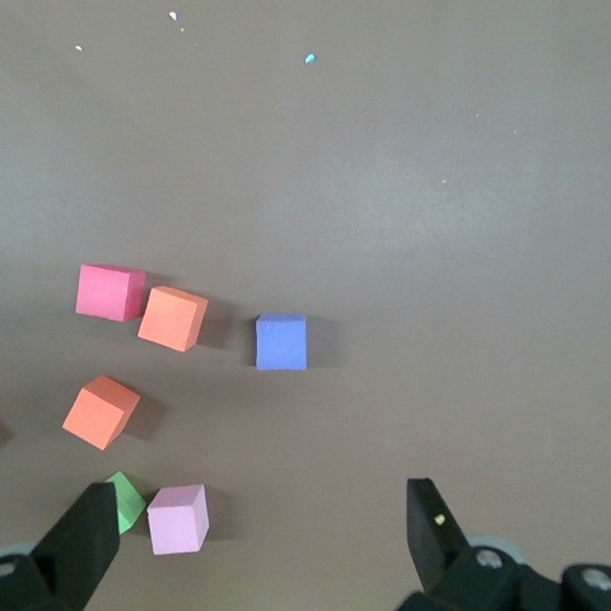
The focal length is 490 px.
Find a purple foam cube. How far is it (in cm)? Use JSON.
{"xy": [178, 509], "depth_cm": 60.9}
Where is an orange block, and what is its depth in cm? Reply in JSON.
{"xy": [105, 406], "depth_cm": 59.5}
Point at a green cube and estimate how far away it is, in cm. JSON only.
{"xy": [130, 502], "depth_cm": 63.9}
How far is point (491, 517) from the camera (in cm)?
64.9
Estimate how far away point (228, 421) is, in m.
0.657
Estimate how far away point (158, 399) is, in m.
0.659
